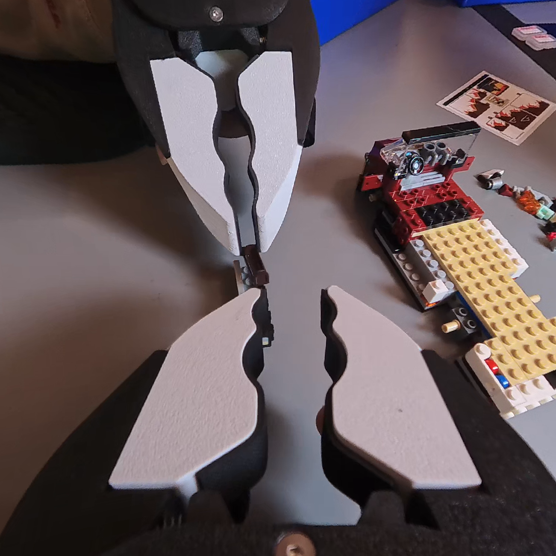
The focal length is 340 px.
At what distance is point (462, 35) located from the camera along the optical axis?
43.0 centimetres

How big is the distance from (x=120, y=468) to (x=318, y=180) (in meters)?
0.234

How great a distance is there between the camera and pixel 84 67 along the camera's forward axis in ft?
0.999

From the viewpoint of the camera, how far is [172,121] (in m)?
0.170

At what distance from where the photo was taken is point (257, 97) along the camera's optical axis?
0.570ft

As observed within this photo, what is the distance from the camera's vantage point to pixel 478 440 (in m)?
0.065

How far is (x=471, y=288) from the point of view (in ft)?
0.595

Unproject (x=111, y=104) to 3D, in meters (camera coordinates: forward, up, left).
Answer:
(0.276, 0.125, 0.121)

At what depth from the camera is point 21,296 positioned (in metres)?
0.196

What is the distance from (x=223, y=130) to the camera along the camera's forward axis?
0.227 metres

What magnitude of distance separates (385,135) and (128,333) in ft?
0.834

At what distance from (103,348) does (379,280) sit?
0.520ft

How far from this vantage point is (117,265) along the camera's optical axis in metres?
0.210

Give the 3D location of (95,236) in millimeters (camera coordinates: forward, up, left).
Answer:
(223, 24, 112)

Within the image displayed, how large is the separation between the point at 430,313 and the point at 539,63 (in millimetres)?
383

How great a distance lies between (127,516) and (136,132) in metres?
0.271

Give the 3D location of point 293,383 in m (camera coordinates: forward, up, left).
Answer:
(0.168, -0.054, -0.008)
